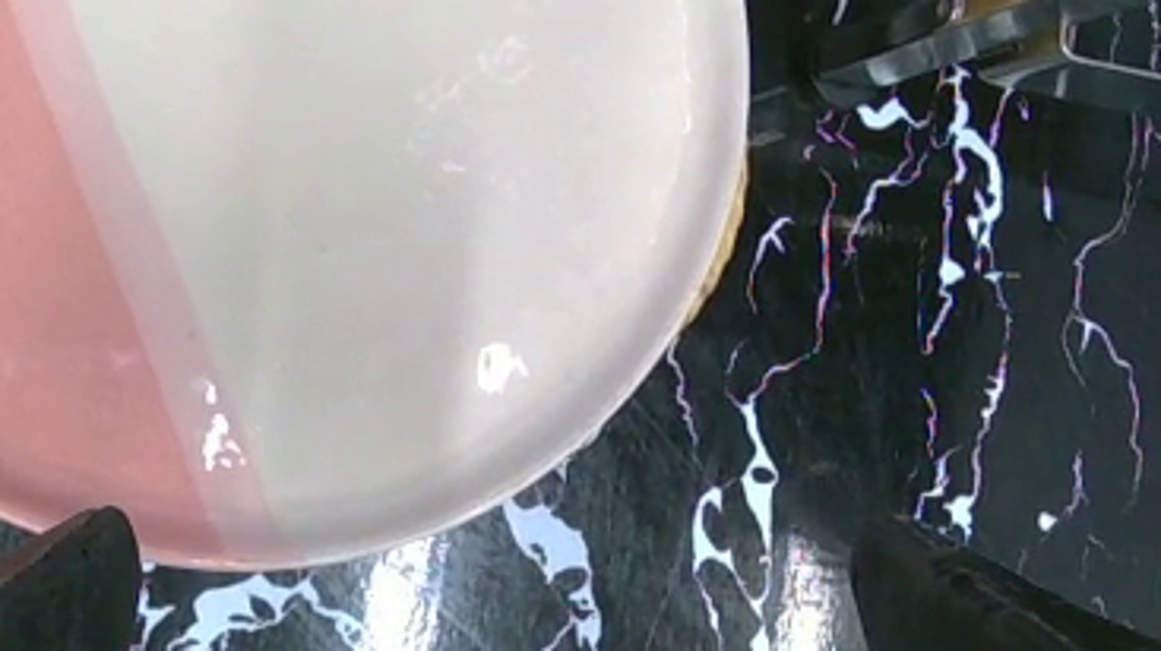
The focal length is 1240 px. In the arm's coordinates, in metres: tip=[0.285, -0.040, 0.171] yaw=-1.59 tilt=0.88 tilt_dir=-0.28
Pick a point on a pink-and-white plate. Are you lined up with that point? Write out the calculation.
Pink-and-white plate: pixel (140, 90)
Where the gripper would land if lowered vertically: (358, 468)
Error right in the image ≈ -0.041 m
Error up in the image ≈ 0.071 m
Image right, in the arm's axes = (cos(yaw), sin(yaw)) = (cos(-1.59), sin(-1.59)) = (-0.019, -1.000)
Image up, in the arm's axes = (-sin(yaw), cos(yaw)) = (1.000, -0.019)
Move = error right · image right + error up · image up = -0.041 · (-0.019, -1.000) + 0.071 · (1.000, -0.019) = (0.072, 0.040) m
Target = tip + move = (0.285, -0.040) + (0.072, 0.040) = (0.357, 0.000) m
Distance to move = √(0.072² + 0.040²) = 0.082 m
Lined up (within 0.02 m)? 0.082 ≥ 0.02, so no
